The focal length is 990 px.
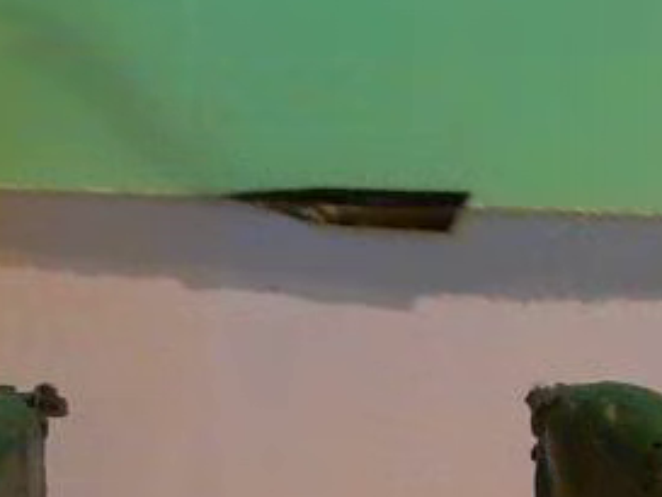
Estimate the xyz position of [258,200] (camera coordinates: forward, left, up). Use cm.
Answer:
(33.0, 2.5, 1.6)

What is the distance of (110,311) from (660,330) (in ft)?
0.685

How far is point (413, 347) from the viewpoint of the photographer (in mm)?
381

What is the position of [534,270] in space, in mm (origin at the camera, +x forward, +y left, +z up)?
(367, -73, -9)

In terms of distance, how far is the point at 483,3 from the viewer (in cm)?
30.7

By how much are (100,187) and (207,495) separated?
155mm

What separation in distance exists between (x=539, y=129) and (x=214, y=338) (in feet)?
0.458

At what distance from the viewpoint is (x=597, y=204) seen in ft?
1.125

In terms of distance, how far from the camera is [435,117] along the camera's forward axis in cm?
32.3

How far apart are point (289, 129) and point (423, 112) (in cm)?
4.3

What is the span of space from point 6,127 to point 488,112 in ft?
0.511

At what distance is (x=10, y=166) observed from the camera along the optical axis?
31.7 cm

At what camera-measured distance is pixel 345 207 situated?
33.1 cm

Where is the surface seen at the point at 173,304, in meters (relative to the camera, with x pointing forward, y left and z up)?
(0.363, 0.060, -0.021)

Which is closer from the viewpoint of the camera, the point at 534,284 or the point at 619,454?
the point at 619,454

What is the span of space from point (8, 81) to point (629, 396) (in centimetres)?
25.7

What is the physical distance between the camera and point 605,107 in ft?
1.070

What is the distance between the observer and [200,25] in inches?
11.89

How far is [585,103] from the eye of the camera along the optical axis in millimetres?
325
